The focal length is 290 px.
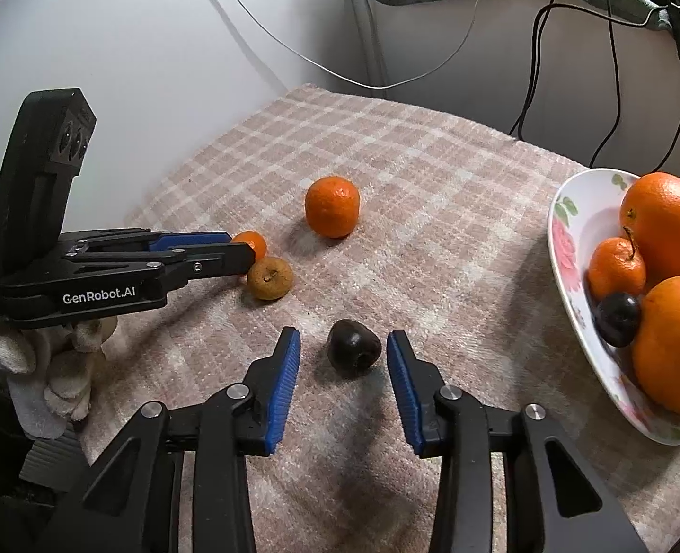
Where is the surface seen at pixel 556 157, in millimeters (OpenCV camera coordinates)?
(194, -104, 192)

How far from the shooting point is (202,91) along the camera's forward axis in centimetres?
28.8

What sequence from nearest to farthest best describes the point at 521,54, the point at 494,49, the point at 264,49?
1. the point at 521,54
2. the point at 494,49
3. the point at 264,49

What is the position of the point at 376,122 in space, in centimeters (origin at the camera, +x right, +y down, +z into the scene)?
(3.7, -15.5, 26.3)

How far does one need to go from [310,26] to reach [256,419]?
0.489 metres

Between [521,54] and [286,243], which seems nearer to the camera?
[286,243]

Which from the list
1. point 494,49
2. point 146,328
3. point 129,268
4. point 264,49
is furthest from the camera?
point 264,49

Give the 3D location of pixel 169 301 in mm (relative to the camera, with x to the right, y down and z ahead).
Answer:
(-121, 19, 182)

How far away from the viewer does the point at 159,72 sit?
0.233 meters

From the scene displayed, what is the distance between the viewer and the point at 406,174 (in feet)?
0.681

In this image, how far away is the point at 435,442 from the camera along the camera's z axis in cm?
6.5

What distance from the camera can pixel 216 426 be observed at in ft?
0.203

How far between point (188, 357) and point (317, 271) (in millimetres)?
96

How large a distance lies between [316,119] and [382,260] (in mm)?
216

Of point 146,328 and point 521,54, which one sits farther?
point 521,54

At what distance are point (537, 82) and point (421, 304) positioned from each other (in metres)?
0.348

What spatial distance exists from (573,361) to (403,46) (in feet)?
1.567

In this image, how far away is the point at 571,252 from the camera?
11.6 centimetres

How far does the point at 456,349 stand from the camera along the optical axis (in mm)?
129

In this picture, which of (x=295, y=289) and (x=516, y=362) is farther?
(x=295, y=289)

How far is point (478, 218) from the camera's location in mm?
170

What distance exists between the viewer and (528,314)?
12.9 centimetres

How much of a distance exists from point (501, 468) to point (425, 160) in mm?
215
